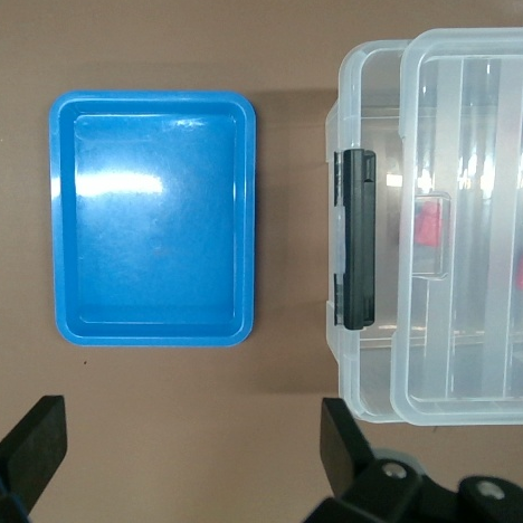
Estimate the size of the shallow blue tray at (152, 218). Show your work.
True size: about 33.0 cm
Opposite edges: (153, 92), (153, 345)
Size in pixels = 345 - 92 = 253 px
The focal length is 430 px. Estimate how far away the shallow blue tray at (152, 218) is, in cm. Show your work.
Depth = focal length * true size / size in pixels = 430 * 33.0 / 253 = 56.1 cm
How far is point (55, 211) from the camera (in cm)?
56.6
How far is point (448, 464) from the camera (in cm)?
63.8
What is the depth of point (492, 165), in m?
0.431
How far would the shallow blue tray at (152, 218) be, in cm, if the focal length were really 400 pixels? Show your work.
Depth = focal length * true size / size in pixels = 400 * 33.0 / 253 = 52.2 cm
